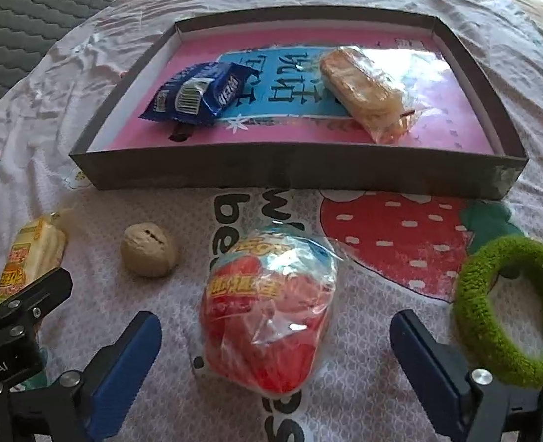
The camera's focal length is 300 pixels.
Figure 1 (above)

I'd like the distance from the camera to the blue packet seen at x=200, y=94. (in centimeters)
20.0
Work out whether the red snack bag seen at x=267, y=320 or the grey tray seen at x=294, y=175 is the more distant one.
grey tray
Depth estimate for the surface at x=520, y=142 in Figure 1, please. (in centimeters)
13.5
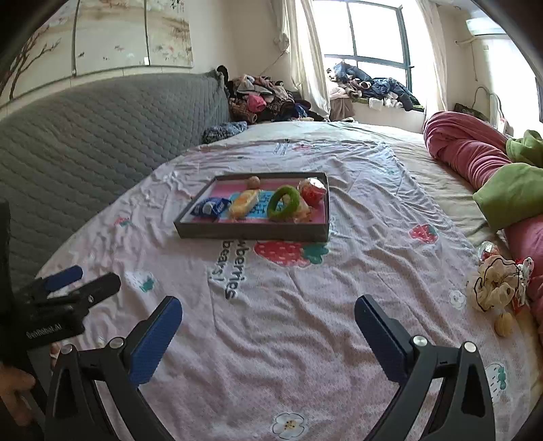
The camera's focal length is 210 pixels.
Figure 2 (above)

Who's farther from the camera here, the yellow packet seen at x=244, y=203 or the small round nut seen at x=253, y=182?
small round nut
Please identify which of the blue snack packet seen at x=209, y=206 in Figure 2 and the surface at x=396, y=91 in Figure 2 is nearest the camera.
blue snack packet seen at x=209, y=206 in Figure 2
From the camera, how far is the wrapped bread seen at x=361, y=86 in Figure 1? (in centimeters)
17.8
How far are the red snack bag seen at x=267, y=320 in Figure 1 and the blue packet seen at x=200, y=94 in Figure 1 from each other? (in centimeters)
17.2
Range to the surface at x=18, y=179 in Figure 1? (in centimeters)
23.2
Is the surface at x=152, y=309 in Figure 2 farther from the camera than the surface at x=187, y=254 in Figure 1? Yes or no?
yes
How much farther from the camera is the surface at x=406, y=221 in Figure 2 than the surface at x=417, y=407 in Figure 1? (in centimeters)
26.0
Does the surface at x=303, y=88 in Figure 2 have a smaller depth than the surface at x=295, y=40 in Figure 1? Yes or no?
no
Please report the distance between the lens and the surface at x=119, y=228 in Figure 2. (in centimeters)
45.5
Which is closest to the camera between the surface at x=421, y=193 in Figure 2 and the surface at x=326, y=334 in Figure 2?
surface at x=326, y=334 in Figure 2
